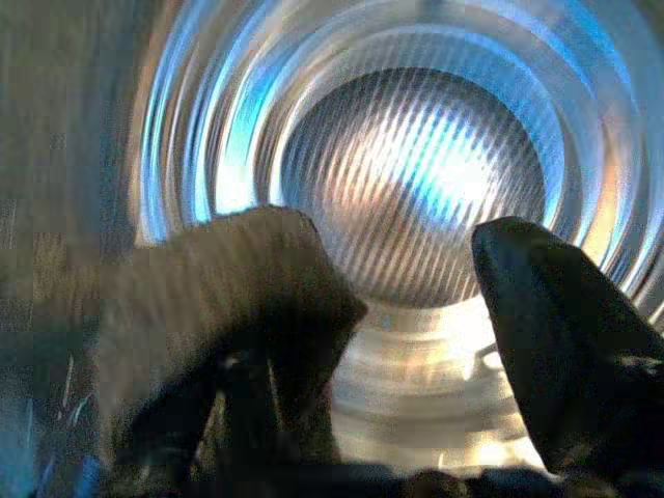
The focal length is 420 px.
What's the depth to the spot at 87,203? around 38.0 cm
Tell me the distance from the viewpoint to the spot at 552,270. around 7.0 cm
How far back from the lens is the spot at 604,171? around 43.1 cm
